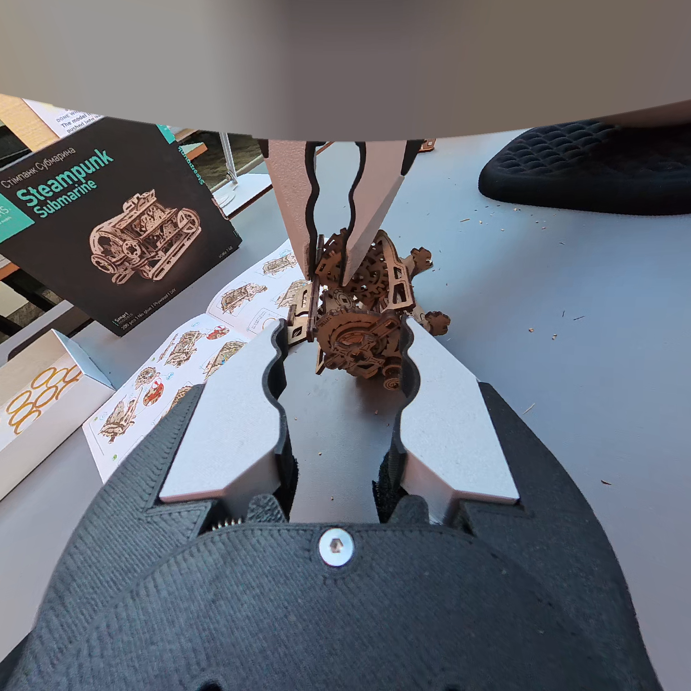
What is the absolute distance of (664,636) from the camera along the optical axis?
0.318 feet

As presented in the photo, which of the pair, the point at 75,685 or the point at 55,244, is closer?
the point at 75,685

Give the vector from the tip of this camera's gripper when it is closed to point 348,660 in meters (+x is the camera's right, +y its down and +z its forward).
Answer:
(0.001, 0.057, -0.114)

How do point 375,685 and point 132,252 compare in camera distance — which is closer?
point 375,685

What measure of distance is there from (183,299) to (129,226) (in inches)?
3.68

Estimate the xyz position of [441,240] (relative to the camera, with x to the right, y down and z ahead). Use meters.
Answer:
(0.088, -0.097, 0.269)

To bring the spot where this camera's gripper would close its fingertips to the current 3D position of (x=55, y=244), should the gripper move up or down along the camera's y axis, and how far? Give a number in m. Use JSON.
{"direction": "up", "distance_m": 0.085}

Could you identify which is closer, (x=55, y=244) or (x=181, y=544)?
(x=181, y=544)

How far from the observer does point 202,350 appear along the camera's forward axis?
26.7cm

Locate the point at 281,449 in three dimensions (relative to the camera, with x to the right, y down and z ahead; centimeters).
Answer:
(-1.6, 2.6, 7.2)

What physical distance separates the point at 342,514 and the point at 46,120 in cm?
54.0

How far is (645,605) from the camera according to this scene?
102 mm

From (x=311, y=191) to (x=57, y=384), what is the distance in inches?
15.37

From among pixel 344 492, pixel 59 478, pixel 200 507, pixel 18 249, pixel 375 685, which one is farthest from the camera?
pixel 18 249

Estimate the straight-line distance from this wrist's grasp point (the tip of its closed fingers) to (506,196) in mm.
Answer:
226

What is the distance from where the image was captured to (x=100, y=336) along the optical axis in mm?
379

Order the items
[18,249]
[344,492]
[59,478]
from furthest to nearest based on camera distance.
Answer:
[18,249] → [59,478] → [344,492]

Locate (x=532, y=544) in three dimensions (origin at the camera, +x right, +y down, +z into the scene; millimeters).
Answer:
(35, 37, 54)

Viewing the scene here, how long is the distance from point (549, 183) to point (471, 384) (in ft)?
0.801

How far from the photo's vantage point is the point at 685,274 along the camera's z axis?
0.564ft

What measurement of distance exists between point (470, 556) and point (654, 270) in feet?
0.754

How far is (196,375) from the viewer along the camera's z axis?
0.248 m

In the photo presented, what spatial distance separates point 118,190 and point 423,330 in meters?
0.356

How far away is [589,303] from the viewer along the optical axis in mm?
181

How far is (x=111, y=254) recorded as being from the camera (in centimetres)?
31.7

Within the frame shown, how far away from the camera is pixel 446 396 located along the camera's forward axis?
87mm

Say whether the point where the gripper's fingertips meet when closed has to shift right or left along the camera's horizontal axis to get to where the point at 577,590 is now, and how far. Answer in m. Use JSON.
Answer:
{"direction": "right", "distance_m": 0.039}
